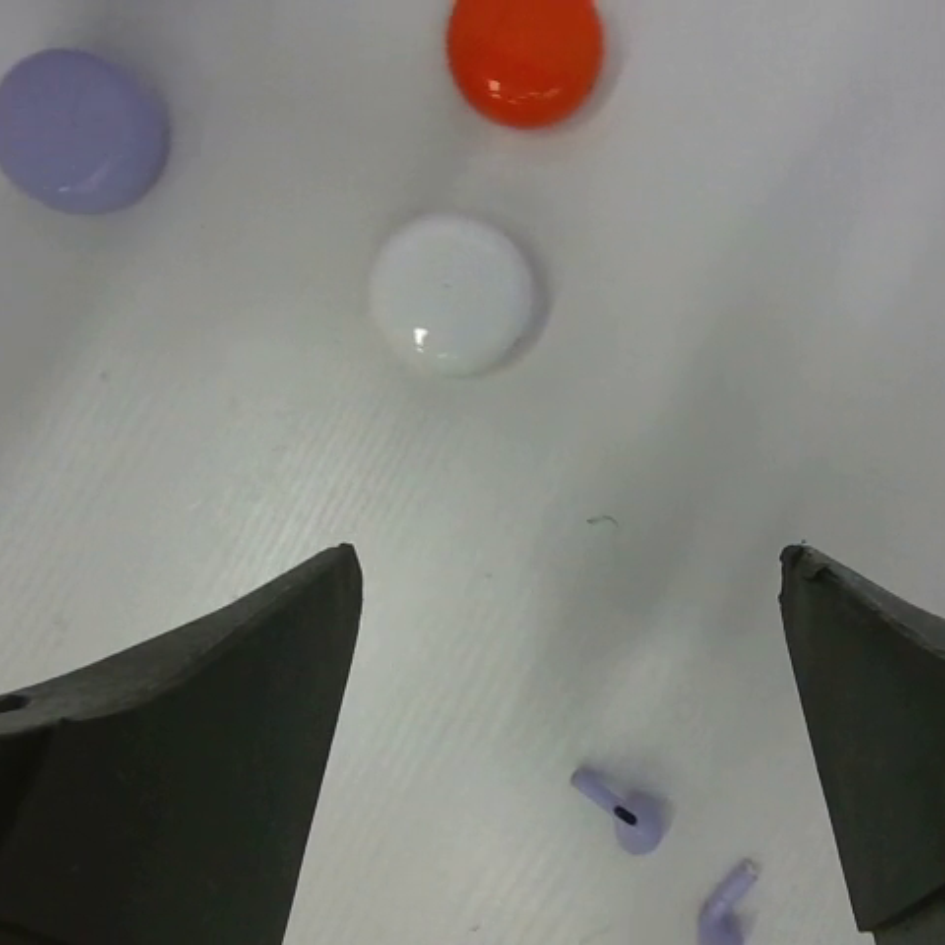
Query: What's the lateral misalignment of the round orange-red disc relative to the jaws? Give it in m. Answer in JSON. Positive means left.
Result: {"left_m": 0.014}
Query: depth of the round orange-red disc
Give it in m. Answer in JSON.
Result: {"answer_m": 0.228}
